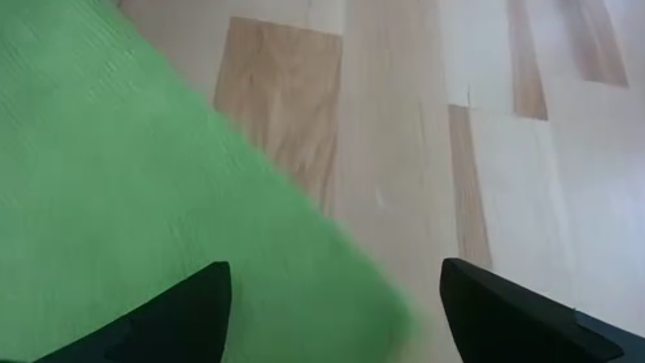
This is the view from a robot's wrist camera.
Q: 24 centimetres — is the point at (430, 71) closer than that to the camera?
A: yes
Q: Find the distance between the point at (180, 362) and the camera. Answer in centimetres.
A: around 7 centimetres
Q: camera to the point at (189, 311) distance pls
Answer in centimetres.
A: around 7 centimetres
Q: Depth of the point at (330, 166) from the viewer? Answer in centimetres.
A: around 15 centimetres
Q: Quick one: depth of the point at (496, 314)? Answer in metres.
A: around 0.08 metres
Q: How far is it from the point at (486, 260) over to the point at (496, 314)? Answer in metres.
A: around 0.07 metres
